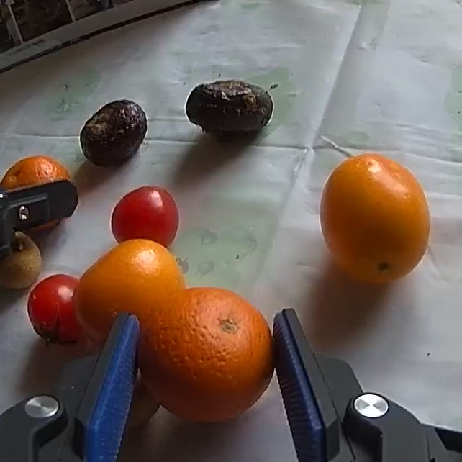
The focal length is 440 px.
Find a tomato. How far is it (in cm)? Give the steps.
Position in the image: (147, 210)
Endpoints: (113, 212), (178, 217)
Size in pixels = sqrt((178 - 113)^2 + (217 - 212)^2) = 65 px
True size: about 2.7 cm
Distance = focal length * true size / size in pixels = 440 * 2.7 / 65 = 18.3 cm
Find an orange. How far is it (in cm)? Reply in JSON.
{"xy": [376, 213], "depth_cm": 12.5}
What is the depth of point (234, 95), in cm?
19.7
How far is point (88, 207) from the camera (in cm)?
21.9
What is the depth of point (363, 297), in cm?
14.0
